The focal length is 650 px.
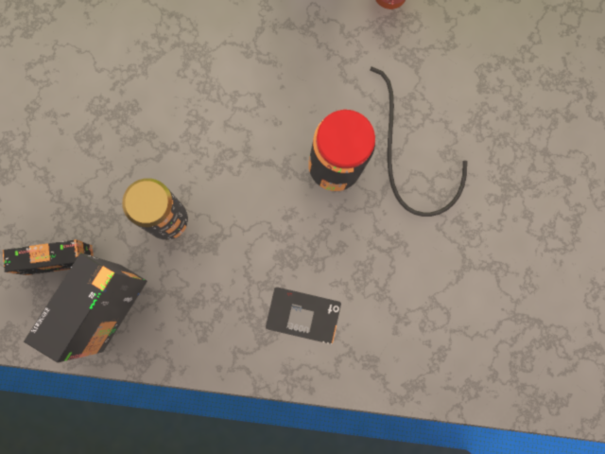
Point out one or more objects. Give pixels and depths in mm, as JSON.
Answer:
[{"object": "card", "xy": [303, 315], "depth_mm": 811}, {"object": "can", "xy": [154, 209], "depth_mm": 687}, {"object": "box", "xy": [43, 257], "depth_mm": 743}]

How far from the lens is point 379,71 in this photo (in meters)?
0.851

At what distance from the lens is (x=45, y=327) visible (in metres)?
0.632

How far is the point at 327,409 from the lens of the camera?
1667mm

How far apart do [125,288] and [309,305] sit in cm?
22.7

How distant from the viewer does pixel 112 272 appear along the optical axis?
642 mm

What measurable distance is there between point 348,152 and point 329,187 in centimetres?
11.6

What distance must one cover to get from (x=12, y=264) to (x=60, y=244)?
5.7cm

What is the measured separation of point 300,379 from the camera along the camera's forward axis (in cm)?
80.2

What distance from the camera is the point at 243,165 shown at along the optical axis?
834 mm

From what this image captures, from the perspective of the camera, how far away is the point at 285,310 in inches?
31.94

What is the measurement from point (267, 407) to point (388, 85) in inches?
41.56

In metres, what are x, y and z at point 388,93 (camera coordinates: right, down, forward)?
(0.113, -0.174, 0.850)

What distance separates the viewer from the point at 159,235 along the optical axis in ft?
2.490

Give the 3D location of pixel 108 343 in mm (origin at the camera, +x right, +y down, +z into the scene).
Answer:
(-238, 143, 797)
